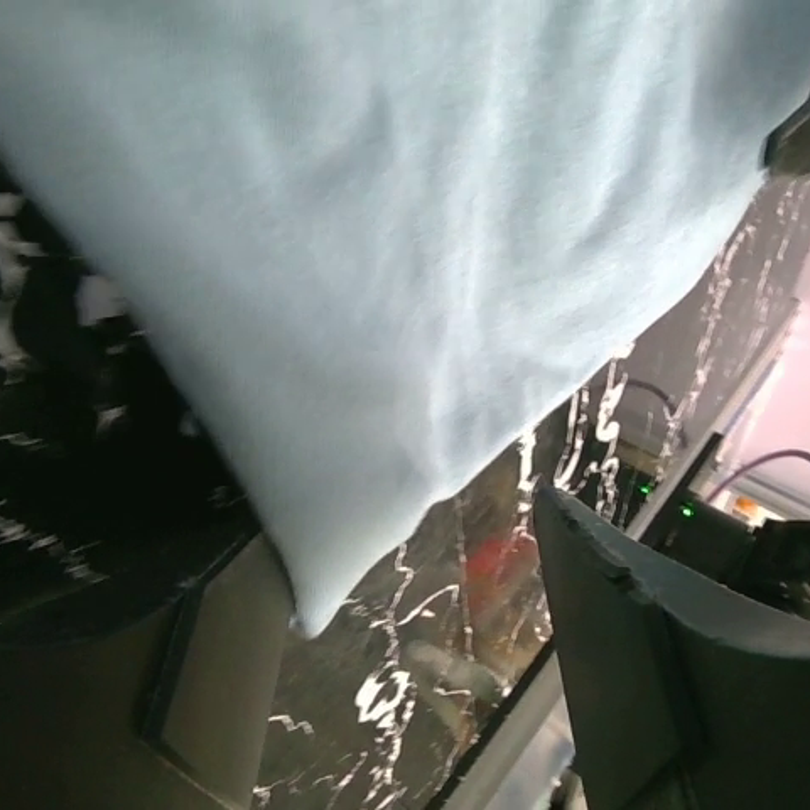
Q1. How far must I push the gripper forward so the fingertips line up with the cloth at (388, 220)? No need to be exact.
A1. Roughly 3 cm ahead of the tips.

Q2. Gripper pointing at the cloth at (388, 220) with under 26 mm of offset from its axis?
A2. no

